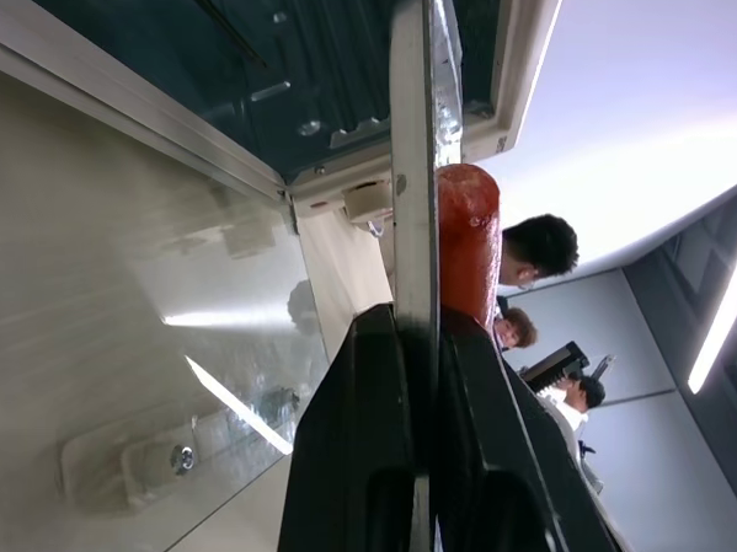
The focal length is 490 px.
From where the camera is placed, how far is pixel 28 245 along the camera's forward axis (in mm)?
146

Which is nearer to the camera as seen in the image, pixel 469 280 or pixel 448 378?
pixel 448 378

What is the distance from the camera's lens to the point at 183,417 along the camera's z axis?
18.9cm

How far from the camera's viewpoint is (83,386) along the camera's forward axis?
0.501ft

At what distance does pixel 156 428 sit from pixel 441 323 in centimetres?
14.0

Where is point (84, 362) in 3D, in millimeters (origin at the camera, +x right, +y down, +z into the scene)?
(-92, 28, 155)

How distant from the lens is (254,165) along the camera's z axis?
0.300m

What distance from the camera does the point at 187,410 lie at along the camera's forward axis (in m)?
0.191

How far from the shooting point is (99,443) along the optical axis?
153mm

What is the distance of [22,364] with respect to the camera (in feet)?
0.451

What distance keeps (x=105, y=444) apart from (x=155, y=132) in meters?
0.122

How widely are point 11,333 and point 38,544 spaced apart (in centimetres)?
5.9

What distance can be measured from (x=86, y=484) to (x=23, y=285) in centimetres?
6.4

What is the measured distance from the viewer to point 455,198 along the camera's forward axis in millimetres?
101

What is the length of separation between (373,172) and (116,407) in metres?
0.238

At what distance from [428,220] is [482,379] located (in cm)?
2.5

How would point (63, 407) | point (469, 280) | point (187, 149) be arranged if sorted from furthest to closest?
point (187, 149) → point (63, 407) → point (469, 280)

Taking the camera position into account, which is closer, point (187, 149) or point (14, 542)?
point (14, 542)

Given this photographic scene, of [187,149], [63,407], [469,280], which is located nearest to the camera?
[469,280]

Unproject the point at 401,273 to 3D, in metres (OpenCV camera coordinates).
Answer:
(0.005, 0.000, 0.077)

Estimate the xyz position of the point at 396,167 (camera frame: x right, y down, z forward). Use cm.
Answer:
(0.5, -1.7, 7.7)

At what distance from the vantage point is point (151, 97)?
195 millimetres
